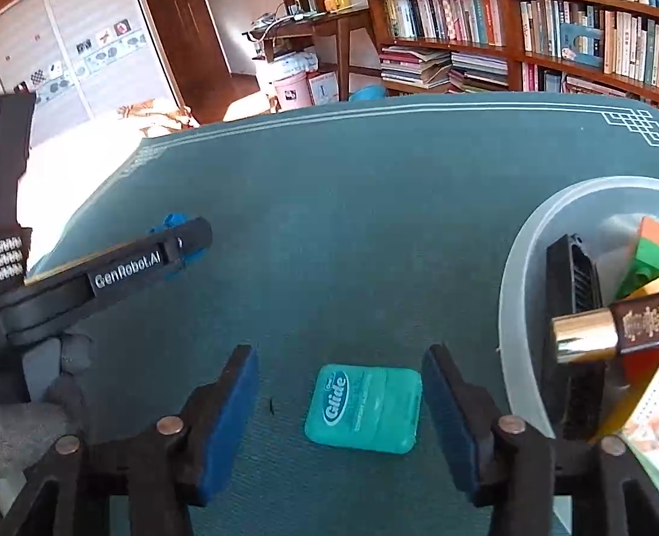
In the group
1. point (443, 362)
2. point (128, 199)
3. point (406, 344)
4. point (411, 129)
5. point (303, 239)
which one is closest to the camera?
point (443, 362)

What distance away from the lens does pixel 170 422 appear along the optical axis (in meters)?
0.076

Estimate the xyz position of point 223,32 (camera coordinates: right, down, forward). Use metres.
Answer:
(-1.408, -3.054, 3.954)

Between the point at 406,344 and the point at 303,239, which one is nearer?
the point at 406,344

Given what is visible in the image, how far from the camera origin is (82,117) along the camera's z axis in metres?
2.556

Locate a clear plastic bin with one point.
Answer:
(521, 269)

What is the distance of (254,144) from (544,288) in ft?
1.156

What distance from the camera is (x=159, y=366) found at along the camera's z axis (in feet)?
0.685

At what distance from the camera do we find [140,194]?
1.313ft

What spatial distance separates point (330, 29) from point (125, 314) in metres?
1.737

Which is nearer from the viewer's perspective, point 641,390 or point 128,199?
point 641,390

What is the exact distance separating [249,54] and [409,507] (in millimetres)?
4438

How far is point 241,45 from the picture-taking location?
145.00 inches

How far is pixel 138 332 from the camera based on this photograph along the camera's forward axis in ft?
0.768

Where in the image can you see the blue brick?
[170,223]

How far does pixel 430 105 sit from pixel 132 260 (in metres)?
0.353

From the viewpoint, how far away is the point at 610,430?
0.298 ft

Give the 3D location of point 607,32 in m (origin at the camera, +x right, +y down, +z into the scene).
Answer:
(0.820, -0.694, 0.682)

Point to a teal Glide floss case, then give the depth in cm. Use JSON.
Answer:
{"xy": [363, 410], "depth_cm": 15.4}

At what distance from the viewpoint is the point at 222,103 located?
363.7cm
